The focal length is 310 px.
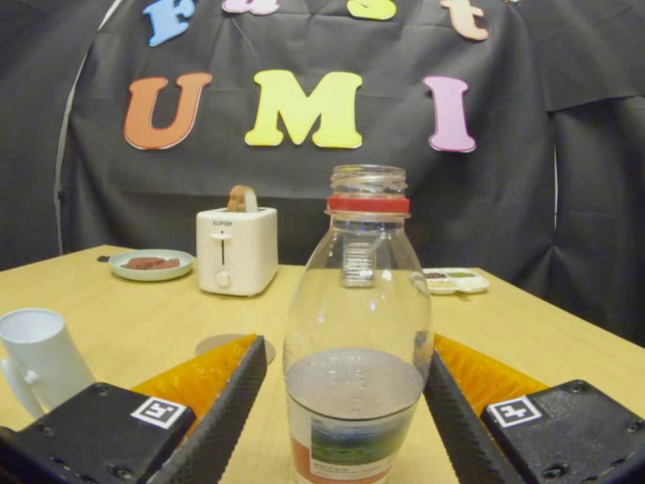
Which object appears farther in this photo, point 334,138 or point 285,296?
point 334,138

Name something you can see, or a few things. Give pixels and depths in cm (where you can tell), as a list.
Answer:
- white toaster [236, 249]: 50.6 cm
- wooden table [555, 332]: 34.5 cm
- clear plastic bottle [356, 341]
- white cup [39, 355]
- pale green plate [152, 264]
- round brown coaster [217, 341]

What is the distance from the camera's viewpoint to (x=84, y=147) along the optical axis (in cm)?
82.7

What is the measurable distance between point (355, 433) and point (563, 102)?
1213mm

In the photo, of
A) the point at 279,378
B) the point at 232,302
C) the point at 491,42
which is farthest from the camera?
the point at 491,42

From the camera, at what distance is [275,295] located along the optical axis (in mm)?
536

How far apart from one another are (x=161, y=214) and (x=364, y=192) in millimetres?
908

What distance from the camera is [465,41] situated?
0.79m

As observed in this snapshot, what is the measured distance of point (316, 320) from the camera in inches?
4.27

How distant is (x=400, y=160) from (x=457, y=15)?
2.596 feet

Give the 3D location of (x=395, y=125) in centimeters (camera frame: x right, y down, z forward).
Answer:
(21.1, -39.0, 82.0)

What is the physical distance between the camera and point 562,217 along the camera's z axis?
0.80 m

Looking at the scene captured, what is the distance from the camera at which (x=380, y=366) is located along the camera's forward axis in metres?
0.10

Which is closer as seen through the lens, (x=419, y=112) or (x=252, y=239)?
(x=252, y=239)

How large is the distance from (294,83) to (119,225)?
2.554 feet

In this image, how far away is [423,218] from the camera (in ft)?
2.80

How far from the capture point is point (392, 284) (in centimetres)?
10.6

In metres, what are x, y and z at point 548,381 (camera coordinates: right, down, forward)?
(0.245, 0.185, 0.235)
